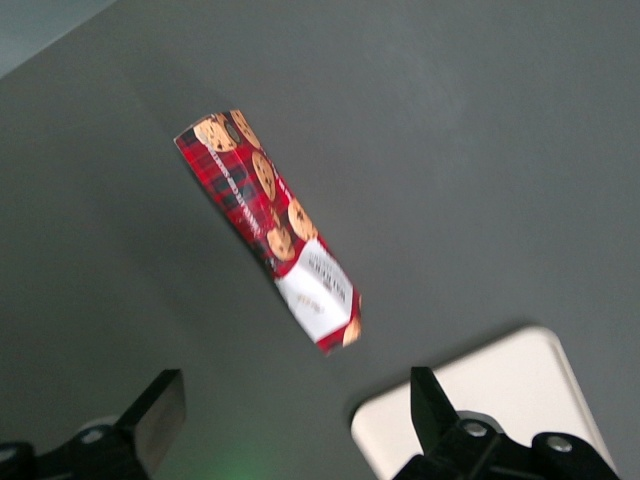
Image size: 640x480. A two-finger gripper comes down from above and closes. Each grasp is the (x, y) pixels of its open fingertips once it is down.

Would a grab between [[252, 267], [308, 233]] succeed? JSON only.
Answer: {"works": true}

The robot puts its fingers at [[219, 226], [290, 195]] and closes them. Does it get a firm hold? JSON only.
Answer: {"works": true}

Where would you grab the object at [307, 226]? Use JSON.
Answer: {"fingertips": [[231, 241], [289, 186]]}

